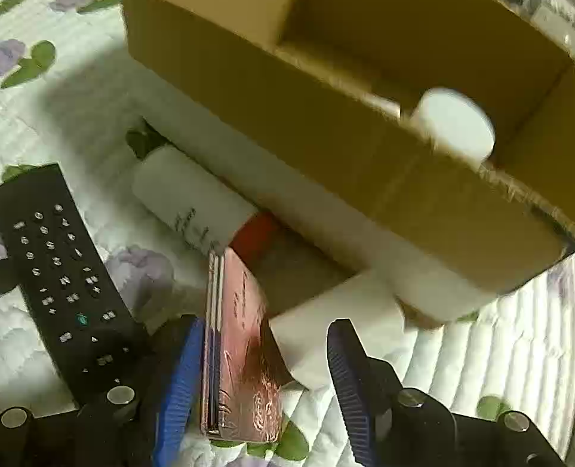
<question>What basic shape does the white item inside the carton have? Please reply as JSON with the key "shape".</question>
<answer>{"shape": "cylinder"}</answer>
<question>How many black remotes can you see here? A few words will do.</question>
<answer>Just one</answer>
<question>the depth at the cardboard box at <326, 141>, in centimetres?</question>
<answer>Roughly 12.9 centimeters from the viewpoint.</answer>
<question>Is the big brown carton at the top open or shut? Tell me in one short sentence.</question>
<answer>The carton is open at the top.</answer>
